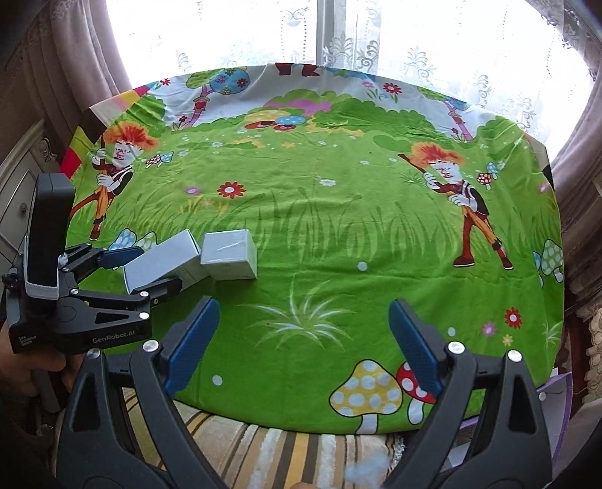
How far do you reckon point (170,302) is from the cube box at pixel (230,260) (millimetres)?
Answer: The real-world distance between point (170,302) and the cube box at pixel (230,260) is approximately 92 millimeters.
How far back from the lens is point (419,64) (millimetres)?
Answer: The camera sees point (419,64) at a depth of 415 millimeters.
how far away is point (297,111) from the long box at pixel (166,265)
I need it in millimetres.
Answer: The long box at pixel (166,265) and point (297,111) sit about 381 millimeters from each other.
What's the depth of point (475,292) in this frame (millimetres)?
Answer: Point (475,292) lies at roughly 208 millimeters from the camera.
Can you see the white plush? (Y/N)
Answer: N
